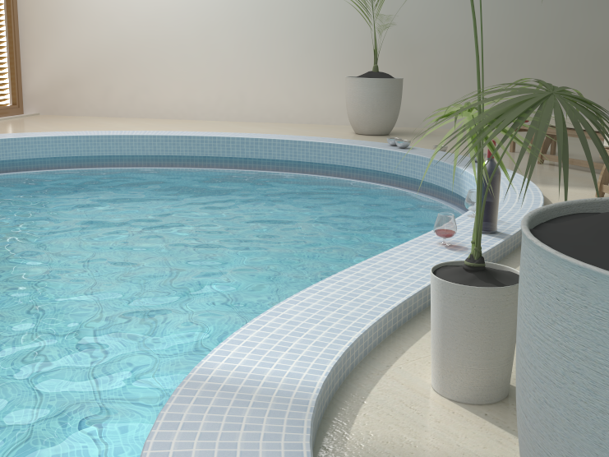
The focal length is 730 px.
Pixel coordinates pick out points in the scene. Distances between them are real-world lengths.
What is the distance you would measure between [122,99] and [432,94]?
4.10m

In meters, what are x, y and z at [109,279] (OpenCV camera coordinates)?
(-0.99, 0.26, 3.73)

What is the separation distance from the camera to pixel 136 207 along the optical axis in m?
5.44

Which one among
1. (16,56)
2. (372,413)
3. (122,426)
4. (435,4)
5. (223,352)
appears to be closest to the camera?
(372,413)

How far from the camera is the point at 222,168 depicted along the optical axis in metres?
7.34

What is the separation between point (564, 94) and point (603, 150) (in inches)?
5.9

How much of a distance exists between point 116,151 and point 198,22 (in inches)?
115

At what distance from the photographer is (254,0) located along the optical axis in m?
9.15

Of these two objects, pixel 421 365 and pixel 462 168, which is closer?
pixel 421 365

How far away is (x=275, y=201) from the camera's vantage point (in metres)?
5.75

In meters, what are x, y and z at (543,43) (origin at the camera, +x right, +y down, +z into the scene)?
(2.90, -2.25, 8.71)

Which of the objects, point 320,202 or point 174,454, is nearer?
point 174,454

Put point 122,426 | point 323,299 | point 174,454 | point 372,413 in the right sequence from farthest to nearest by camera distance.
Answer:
point 323,299 > point 122,426 > point 372,413 > point 174,454

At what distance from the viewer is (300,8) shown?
9087 millimetres

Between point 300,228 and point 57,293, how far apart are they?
71.2 inches

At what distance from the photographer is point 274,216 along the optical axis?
5.23m

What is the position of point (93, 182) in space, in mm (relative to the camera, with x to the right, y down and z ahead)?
(-1862, -411, 6451)

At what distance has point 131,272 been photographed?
12.7ft

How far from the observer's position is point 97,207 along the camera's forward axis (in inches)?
213

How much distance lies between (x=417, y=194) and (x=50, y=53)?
6016 mm

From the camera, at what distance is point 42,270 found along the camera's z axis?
3880mm

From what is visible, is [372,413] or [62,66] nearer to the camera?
[372,413]

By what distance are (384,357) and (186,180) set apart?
15.4 feet
